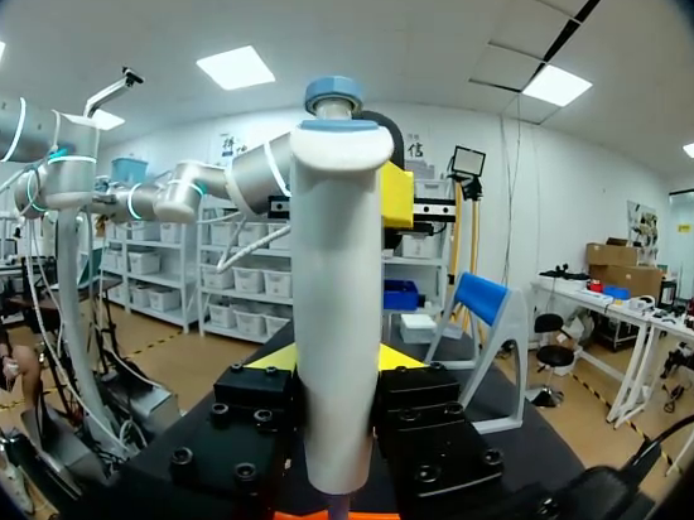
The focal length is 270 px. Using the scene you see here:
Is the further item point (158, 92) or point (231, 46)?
point (158, 92)

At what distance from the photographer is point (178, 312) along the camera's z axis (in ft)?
8.733

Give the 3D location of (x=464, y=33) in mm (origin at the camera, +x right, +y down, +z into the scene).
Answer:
(885, -1625, 1261)

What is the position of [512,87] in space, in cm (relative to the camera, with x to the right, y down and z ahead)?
(163.3, -163.1, 179.8)

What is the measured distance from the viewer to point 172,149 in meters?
2.899

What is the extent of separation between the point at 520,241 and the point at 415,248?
1440 millimetres

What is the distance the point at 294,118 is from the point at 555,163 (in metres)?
3.233

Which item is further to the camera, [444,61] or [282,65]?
[282,65]

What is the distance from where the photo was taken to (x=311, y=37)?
1508mm

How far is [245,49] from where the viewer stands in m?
1.565

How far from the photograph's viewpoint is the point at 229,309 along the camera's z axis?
243.8 cm

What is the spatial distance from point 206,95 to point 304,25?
1.546 m

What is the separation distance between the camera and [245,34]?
1387 mm

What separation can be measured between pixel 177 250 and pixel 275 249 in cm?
166.4

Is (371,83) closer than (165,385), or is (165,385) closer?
(165,385)

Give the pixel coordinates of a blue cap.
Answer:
[333,88]

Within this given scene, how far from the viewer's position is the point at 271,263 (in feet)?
8.996

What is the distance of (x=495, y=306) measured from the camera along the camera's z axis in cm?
39.6
